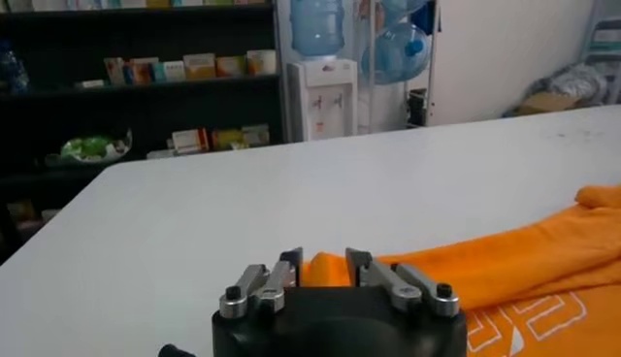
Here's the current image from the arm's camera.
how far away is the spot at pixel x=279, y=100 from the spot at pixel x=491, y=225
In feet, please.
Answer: Looks like 5.2 feet.
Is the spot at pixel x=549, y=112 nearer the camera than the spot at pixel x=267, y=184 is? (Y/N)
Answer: N.
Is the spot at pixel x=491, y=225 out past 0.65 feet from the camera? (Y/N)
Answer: Y.
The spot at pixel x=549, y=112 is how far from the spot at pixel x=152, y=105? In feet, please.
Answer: I'd say 7.8 feet.
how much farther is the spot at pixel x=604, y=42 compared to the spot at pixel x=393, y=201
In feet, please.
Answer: Estimated 5.6 feet.
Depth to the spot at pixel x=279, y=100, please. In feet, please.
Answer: The camera is 5.9 feet from the spot at pixel x=279, y=100.
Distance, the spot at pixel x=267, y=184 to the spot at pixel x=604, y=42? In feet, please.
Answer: approx 9.1 feet
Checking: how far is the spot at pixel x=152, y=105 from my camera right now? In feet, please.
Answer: It's 5.6 feet away.
